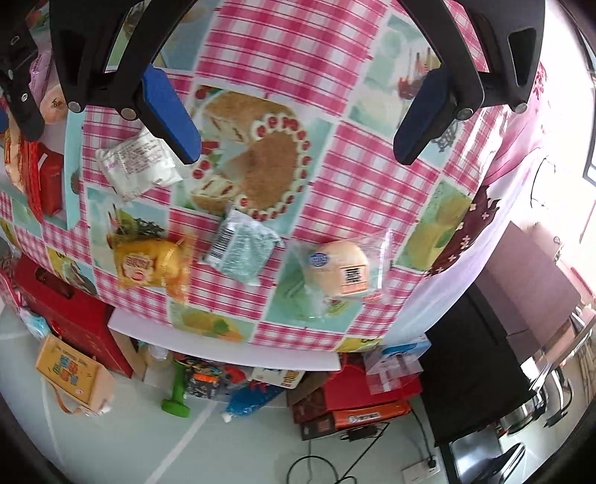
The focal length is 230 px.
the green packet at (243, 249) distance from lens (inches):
8
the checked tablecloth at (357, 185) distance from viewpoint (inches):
8
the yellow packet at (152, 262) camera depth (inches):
7
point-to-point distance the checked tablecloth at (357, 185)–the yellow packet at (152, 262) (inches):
8
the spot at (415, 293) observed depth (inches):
12
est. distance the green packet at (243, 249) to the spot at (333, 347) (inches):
9
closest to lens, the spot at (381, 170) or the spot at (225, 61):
spot at (225, 61)
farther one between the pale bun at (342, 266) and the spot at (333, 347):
spot at (333, 347)
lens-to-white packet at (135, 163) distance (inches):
6
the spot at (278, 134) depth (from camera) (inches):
7
